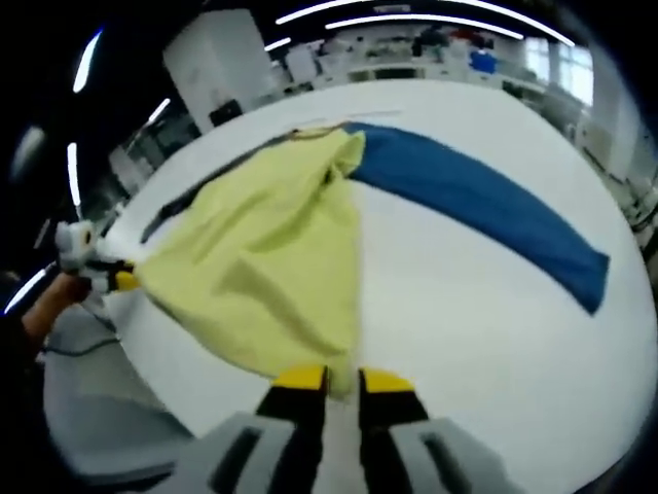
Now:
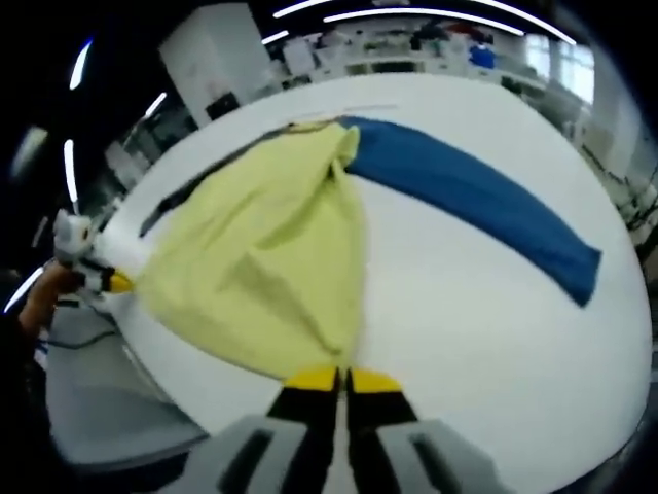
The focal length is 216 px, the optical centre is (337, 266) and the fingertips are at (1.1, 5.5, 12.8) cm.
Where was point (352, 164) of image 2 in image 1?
[356, 170]
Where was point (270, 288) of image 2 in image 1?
[265, 291]
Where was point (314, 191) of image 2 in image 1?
[311, 197]
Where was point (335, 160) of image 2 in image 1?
[334, 166]
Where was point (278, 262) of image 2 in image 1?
[272, 266]
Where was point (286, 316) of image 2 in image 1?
[282, 318]
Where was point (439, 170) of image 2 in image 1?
[446, 176]
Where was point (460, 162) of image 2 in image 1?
[467, 168]
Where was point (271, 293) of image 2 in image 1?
[267, 296]
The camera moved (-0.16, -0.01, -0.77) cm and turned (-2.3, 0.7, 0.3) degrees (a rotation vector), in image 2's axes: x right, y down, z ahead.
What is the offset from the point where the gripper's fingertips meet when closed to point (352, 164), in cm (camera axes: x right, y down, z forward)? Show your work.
In image 1: (356, 170)
Lens distortion: small
With the camera's turn undone = (356, 170) rotated by (2.3, -0.7, -0.3) degrees = (353, 159)
Shift in y = 159 - 164 = -5 px, too small to triangulate
Depth: about 23.9 cm
Right of the camera: about 1.8 cm
Down from the camera: about -12.4 cm
From the fingertips = (right, down, depth) - fingertips = (1.8, -12.4, 23.9) - (1.1, 5.5, 12.8) = (0.7, -17.9, 11.1) cm
Is that point where the fingertips would close? no
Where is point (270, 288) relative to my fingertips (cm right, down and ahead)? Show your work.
In image 1: (265, 291)
Lens distortion: small
With the camera's turn undone = (265, 291) rotated by (2.3, -0.7, -0.3) degrees = (262, 283)
Shift in x = 262 - 270 = -8 px, too small to triangulate
Depth: about 15.9 cm
Right of the camera: about -5.1 cm
Down from the camera: about 1.7 cm
From the fingertips = (right, down, depth) - fingertips = (-5.1, 1.7, 15.9) - (1.1, 5.5, 12.8) = (-6.2, -3.8, 3.1) cm
Is that point where the fingertips would close? no
